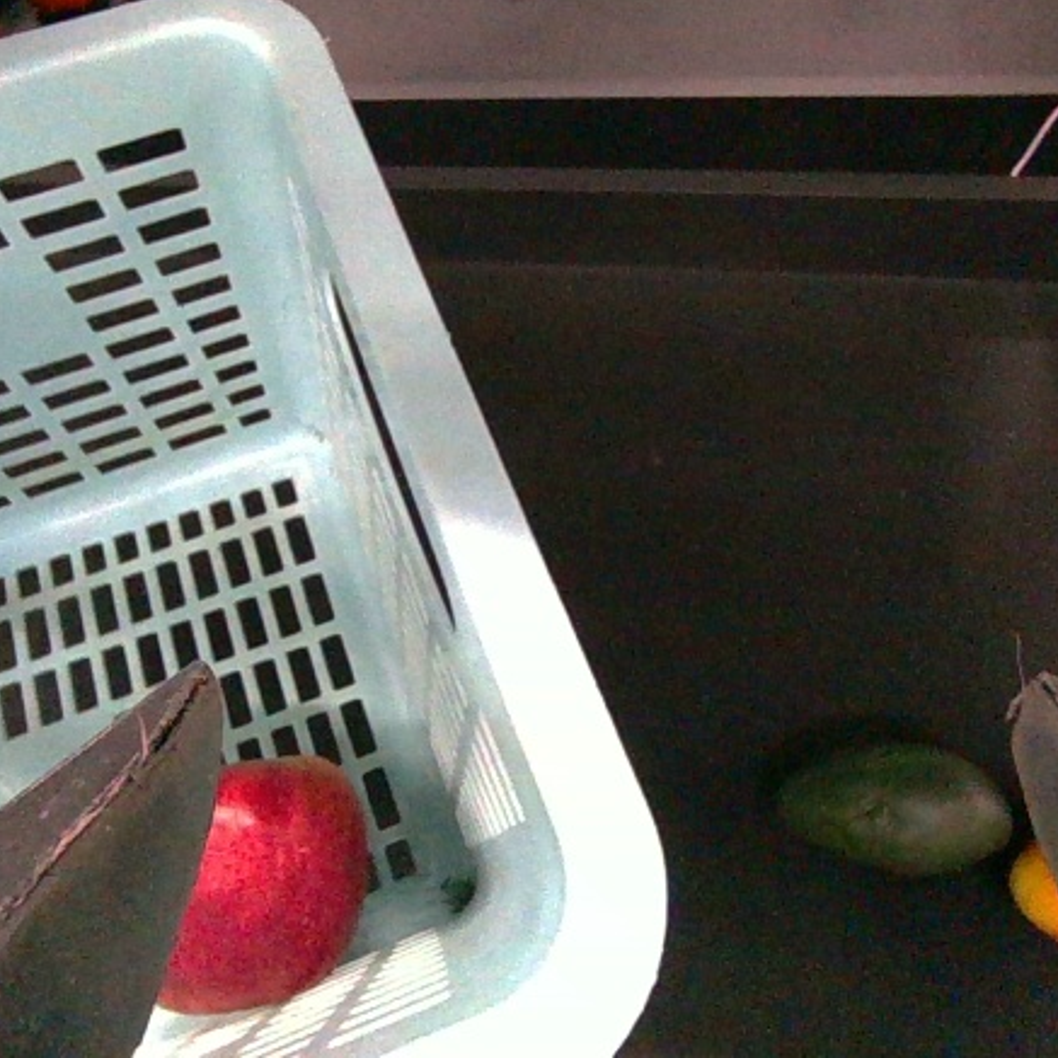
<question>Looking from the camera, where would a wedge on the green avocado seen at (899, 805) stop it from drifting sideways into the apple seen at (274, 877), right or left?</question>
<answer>left</answer>
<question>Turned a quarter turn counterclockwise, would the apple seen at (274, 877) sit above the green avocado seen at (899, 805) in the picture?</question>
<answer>no</answer>
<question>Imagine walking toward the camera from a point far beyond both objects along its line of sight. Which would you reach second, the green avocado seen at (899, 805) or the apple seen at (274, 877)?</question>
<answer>the apple</answer>
